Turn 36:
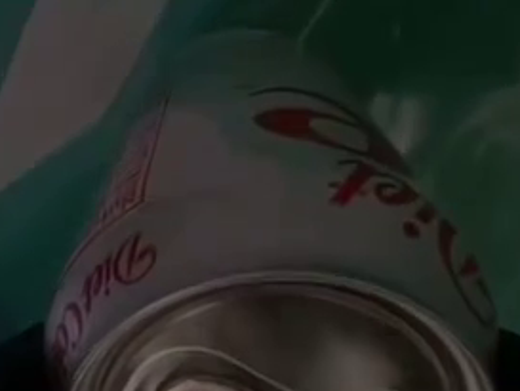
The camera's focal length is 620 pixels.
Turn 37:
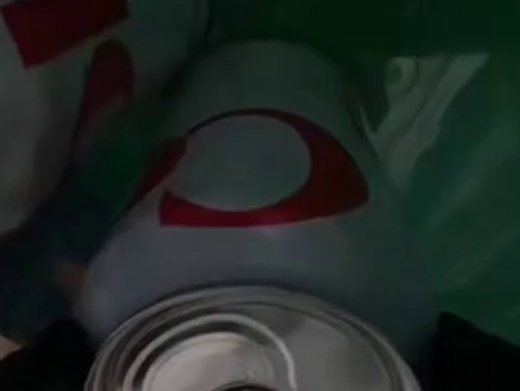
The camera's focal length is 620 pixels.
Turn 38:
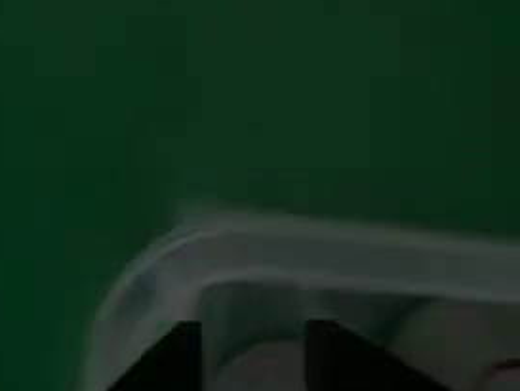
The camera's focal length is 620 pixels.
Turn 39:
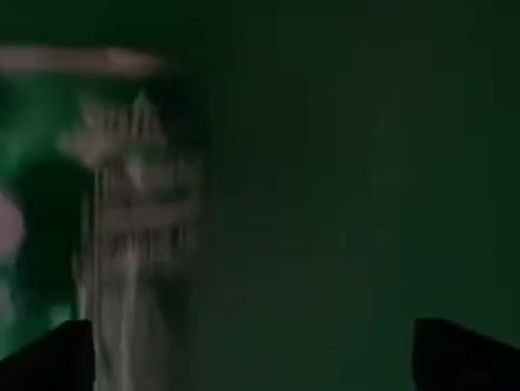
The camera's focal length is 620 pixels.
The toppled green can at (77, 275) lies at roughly 6 inches from the camera.
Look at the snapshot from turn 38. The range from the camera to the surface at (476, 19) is 12 inches.
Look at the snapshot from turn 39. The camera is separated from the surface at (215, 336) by 8 inches.
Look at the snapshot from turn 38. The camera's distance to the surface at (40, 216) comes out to 11 inches.
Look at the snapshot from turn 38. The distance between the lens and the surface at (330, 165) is 12 inches.
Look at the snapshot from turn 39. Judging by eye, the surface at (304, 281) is 8 inches from the camera.
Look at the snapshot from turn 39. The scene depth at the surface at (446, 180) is 8 inches.
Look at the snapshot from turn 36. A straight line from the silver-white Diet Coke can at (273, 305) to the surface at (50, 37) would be 5 inches long.
